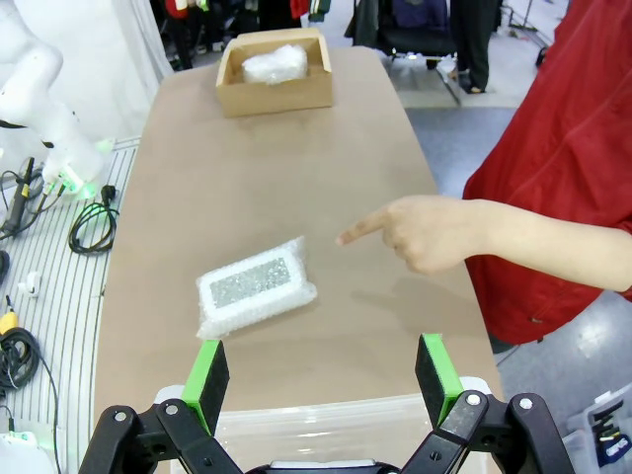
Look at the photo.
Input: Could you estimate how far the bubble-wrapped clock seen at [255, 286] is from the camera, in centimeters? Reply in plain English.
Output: Its depth is about 47.2 cm.
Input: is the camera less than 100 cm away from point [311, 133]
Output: yes
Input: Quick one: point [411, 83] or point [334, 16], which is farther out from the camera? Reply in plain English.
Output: Farther: point [334, 16]
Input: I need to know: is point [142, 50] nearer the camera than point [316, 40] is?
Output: no
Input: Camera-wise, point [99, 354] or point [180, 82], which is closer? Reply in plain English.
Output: Point [99, 354], I think.
